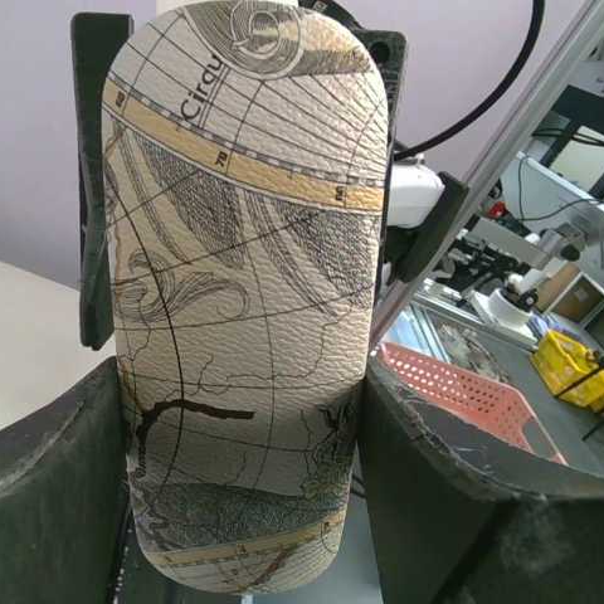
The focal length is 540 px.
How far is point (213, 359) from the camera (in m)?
0.121
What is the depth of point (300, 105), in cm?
10.4
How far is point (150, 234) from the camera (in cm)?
11.2
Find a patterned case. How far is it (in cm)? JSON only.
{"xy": [244, 101], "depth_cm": 10.4}
